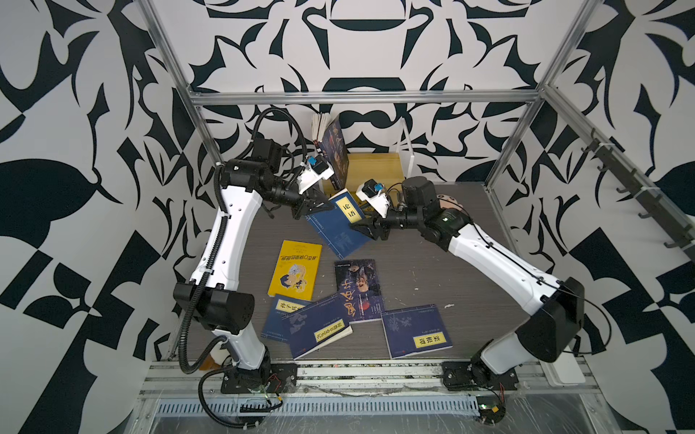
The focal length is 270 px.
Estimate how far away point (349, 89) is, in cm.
95.7
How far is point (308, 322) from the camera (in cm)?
83.8
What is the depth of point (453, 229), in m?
0.547
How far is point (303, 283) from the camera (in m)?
0.929
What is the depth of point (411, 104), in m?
1.002
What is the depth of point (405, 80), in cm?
93.6
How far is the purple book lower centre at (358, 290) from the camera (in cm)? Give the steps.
Edge pixels: (338, 293), (379, 286)
Physical size ≈ 14.0 cm
Apparent size = sqrt((379 - 338)^2 + (293 - 286)^2) = 42 px
Depth = focal length * physical size / apparent size = 270 * 14.0 / 42 = 90.0 cm
